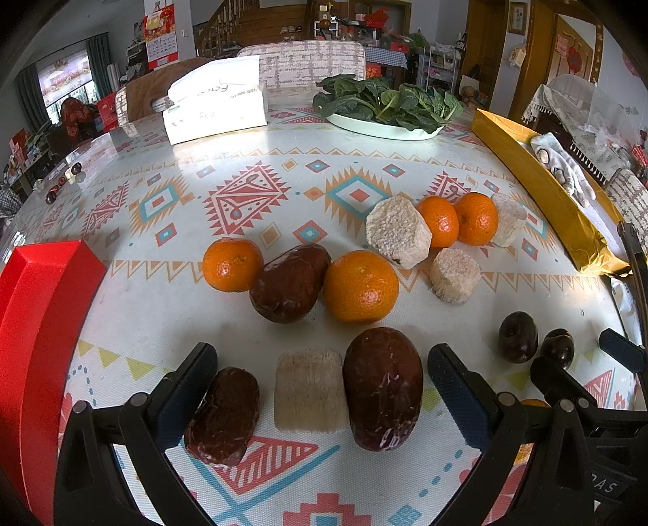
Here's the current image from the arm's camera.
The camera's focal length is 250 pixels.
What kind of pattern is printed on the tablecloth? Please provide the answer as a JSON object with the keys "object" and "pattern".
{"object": "tablecloth", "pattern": "geometric"}
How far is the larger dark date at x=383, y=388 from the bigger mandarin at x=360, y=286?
The real-world distance between the larger dark date at x=383, y=388 and the bigger mandarin at x=360, y=286 is approximately 4.3 centimeters.
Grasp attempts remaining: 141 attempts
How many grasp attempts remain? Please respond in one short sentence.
There are 141 grasp attempts remaining.
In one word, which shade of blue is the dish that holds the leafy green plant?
White
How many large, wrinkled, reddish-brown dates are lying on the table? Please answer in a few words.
Three dates
